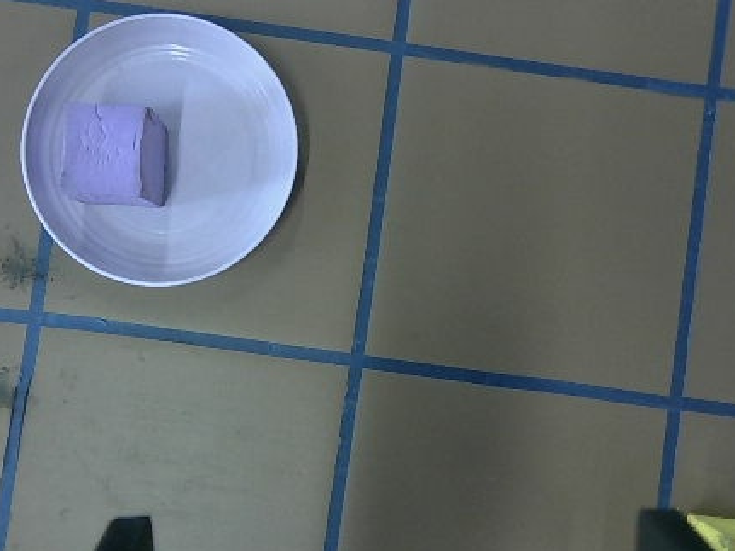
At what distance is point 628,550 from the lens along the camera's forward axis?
23.68 inches

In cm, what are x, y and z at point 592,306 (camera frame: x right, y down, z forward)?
(16.9, 2.3, 60.4)

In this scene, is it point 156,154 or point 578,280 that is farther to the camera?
point 578,280

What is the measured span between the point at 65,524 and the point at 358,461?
0.720ft

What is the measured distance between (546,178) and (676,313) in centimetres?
14.1

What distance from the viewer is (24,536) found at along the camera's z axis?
574 millimetres

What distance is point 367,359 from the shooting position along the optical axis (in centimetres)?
59.2

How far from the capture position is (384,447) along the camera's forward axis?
1.943ft

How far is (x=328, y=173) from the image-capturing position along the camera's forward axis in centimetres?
59.3

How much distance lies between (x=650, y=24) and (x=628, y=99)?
62mm

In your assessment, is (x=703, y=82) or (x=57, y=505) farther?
(x=703, y=82)

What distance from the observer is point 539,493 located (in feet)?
1.963

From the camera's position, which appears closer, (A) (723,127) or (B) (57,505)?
(B) (57,505)

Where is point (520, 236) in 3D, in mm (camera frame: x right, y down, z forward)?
(116, -30, 601)

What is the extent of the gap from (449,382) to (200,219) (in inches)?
8.75

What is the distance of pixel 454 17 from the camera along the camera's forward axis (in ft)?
1.974

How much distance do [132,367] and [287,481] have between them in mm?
143

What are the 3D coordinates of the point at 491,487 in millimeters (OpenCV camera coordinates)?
(92, 156, 596)

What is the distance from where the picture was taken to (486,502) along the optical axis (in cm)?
59.6

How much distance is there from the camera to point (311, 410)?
1.932ft

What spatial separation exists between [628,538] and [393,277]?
26.0cm
